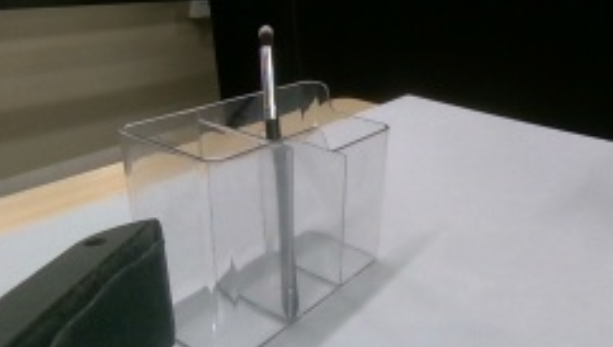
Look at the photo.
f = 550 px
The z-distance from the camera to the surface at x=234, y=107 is 0.290m.
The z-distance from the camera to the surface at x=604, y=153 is 0.513m.
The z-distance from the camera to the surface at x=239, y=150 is 0.261m.
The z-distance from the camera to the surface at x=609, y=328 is 0.274m.
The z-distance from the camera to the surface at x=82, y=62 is 1.617m.
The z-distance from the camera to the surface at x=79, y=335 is 0.069m.
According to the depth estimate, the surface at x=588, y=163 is 0.489m from the camera.
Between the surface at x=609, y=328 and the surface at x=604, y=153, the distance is 0.293m.
